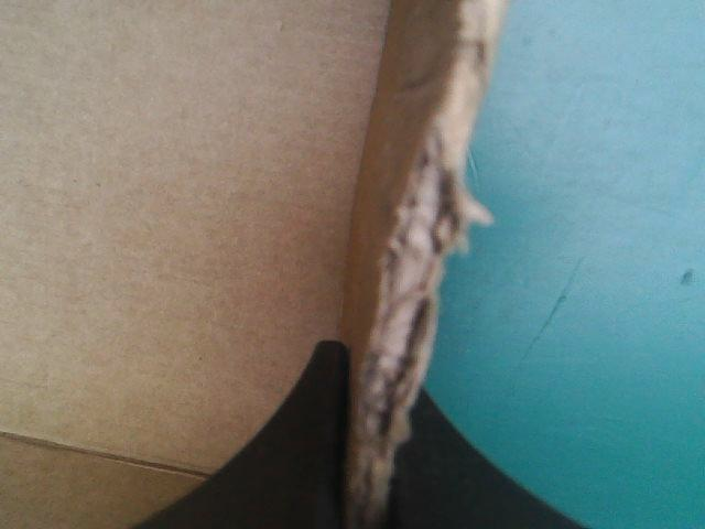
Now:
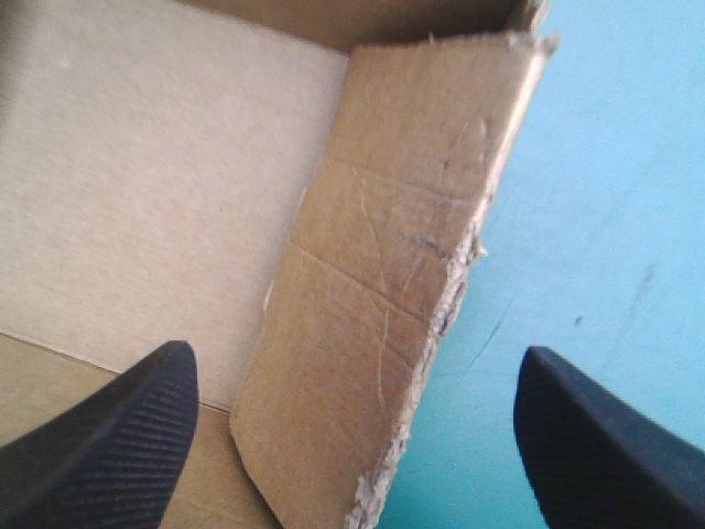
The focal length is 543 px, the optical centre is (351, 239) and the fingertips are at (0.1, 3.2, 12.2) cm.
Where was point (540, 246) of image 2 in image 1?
[620, 179]
